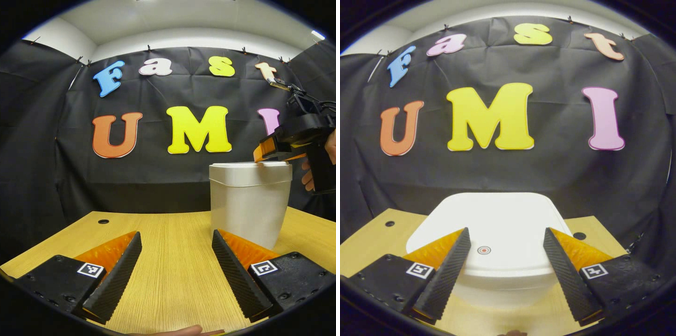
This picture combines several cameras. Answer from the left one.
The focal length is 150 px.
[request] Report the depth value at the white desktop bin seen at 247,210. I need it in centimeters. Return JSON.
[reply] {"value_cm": 25.4}
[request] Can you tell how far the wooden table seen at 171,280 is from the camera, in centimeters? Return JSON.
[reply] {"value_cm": 22.7}
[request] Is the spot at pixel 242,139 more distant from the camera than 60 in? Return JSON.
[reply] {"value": false}
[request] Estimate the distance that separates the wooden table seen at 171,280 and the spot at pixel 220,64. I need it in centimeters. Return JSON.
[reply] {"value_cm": 122.3}
